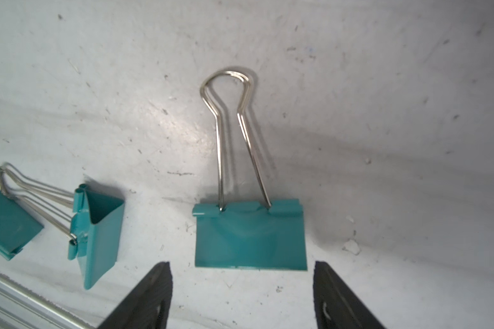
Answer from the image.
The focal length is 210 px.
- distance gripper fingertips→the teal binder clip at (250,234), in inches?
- about 0.6 in
